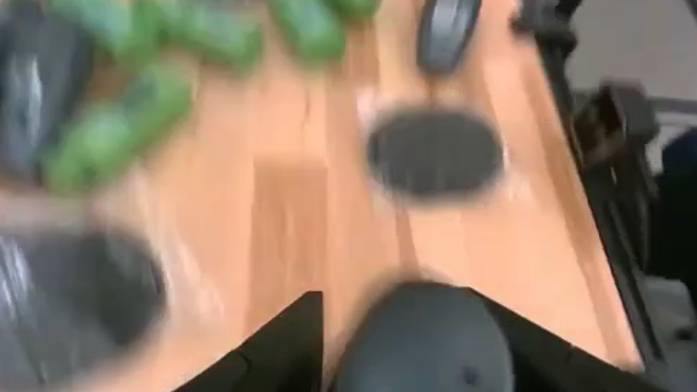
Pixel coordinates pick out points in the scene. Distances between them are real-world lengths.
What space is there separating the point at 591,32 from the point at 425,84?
1.97 meters

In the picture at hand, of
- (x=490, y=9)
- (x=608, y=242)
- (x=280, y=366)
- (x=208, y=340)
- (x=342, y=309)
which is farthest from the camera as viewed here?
(x=490, y=9)

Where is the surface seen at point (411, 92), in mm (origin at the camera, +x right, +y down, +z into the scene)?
(48, -78, 363)

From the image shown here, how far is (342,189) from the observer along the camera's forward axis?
1.007 feet

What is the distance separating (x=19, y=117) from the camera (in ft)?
0.86

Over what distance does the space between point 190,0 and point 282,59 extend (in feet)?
0.25

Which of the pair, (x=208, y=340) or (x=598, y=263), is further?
(x=598, y=263)

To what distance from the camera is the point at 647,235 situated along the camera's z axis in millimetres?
306

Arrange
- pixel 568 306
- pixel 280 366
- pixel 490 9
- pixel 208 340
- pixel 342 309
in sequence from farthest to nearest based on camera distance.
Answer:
pixel 490 9 > pixel 568 306 > pixel 342 309 > pixel 208 340 > pixel 280 366

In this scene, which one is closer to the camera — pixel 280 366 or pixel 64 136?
pixel 280 366

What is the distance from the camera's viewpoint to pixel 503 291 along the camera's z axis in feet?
0.94

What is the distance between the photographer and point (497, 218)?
0.31 meters

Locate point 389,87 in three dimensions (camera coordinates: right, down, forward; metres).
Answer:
(0.031, -0.083, 0.362)

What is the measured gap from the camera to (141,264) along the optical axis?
9.75 inches

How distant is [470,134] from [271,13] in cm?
18.8

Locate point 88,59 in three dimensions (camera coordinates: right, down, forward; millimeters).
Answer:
(-166, -87, 301)

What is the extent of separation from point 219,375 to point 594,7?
245.6 cm

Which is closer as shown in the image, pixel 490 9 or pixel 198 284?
pixel 198 284

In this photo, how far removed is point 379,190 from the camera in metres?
0.31

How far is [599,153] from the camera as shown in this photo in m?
0.33

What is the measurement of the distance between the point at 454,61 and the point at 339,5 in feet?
0.35

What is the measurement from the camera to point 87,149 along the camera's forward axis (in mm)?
265

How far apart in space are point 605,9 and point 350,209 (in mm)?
2284
